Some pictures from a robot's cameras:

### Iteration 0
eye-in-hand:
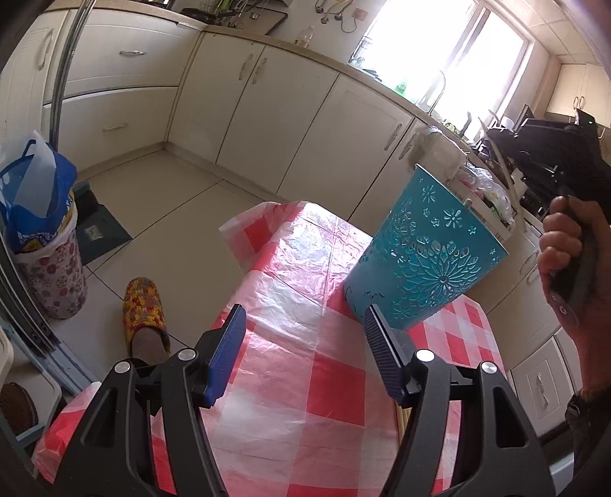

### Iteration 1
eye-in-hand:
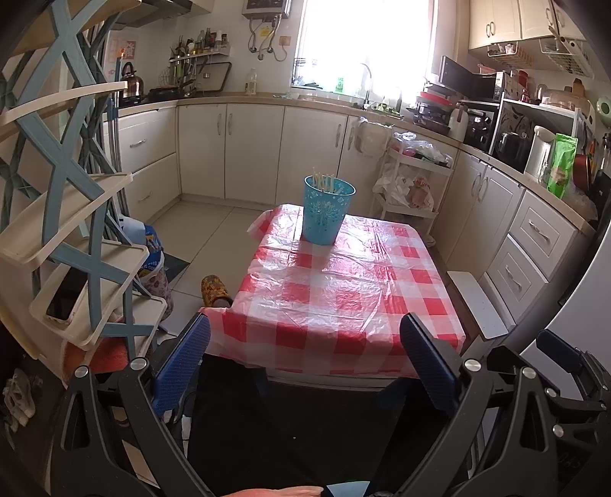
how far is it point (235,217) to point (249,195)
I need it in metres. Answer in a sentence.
Going straight from point (235,217) to point (249,195) covers 0.183 m.
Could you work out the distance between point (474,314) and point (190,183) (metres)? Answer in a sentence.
Between point (474,314) and point (190,183), the distance is 1.854 m.
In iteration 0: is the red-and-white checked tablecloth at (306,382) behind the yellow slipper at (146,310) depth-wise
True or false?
false
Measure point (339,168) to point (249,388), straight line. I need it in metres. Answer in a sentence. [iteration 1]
Measured in 3D, the distance from point (339,168) to point (249,388) is 1.304 m.
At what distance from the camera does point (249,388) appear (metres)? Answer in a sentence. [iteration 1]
The camera depth at point (249,388) is 0.384 m.
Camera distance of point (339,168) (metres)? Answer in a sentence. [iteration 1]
The distance from the camera to point (339,168) is 1.388 m.
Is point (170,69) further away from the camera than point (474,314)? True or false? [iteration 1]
true
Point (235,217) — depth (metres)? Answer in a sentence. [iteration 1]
Seen from the camera, point (235,217) lies at a depth of 1.532 m.
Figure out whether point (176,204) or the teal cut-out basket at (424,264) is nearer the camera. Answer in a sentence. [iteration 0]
The teal cut-out basket at (424,264) and point (176,204) differ in depth, and the closer of them is the teal cut-out basket at (424,264).
